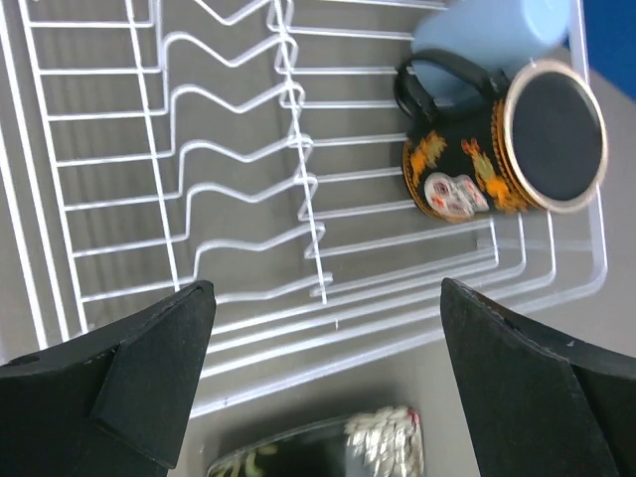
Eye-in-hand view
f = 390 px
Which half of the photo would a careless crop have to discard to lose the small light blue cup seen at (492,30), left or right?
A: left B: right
B: right
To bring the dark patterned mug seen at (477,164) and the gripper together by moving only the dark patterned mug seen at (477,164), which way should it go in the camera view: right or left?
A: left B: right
A: left
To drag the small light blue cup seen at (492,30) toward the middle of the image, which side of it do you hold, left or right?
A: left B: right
A: left
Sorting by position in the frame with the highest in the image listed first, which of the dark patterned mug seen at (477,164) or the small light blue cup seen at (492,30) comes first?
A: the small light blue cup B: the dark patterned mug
A: the small light blue cup
